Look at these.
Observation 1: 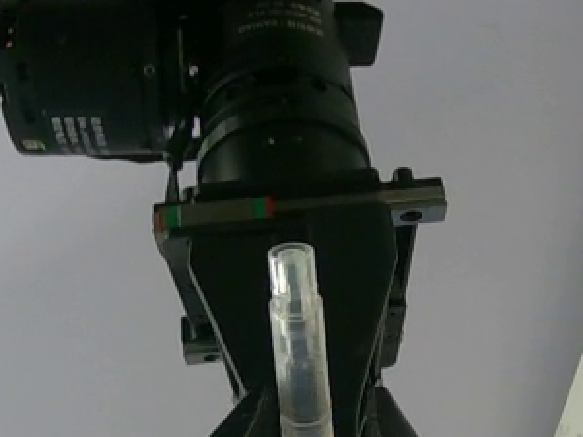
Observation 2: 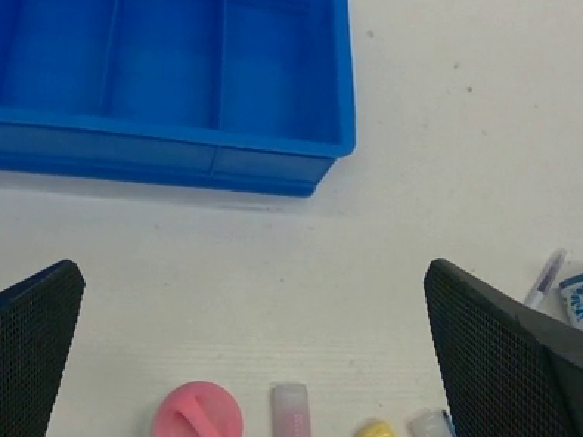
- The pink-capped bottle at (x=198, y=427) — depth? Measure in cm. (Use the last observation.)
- The depth is 25.9 cm.
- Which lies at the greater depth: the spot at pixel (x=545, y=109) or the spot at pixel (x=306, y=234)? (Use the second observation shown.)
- The spot at pixel (x=545, y=109) is further away.
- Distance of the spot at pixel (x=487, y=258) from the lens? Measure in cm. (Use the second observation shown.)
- About 48.5 cm from the camera.
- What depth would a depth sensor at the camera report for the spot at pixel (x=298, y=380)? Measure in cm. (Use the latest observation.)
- Somewhere near 41.1 cm.
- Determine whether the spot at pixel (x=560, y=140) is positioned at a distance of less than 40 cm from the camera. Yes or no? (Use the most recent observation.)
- No
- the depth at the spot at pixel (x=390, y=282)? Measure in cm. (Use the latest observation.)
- 45.6 cm or so.
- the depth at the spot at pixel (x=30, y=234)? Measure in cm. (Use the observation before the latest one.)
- I'd say 73.2 cm.
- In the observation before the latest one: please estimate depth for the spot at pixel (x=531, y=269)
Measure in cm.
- I'd estimate 75.2 cm.
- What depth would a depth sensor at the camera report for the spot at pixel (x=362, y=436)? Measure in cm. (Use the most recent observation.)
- Approximately 39.8 cm.
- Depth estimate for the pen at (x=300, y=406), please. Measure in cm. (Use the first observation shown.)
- Estimated at 13.6 cm.
